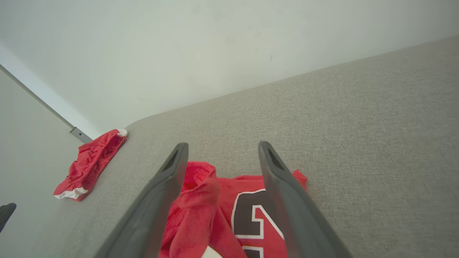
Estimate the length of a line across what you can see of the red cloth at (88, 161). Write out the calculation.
Physical size: about 22.2 cm
Edges: (65, 197), (110, 130)
Apparent size = sqrt((110 - 65)^2 + (197 - 130)^2) = 81 px
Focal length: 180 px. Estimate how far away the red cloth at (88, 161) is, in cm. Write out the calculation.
Distance = focal length * physical size / apparent size = 180 * 22.2 / 81 = 49.3 cm
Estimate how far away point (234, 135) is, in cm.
29.8
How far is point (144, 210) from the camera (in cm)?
6.7
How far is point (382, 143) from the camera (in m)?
0.182
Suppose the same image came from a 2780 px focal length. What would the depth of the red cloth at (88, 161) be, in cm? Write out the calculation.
Distance = focal length * physical size / apparent size = 2780 * 22.2 / 81 = 761.9 cm
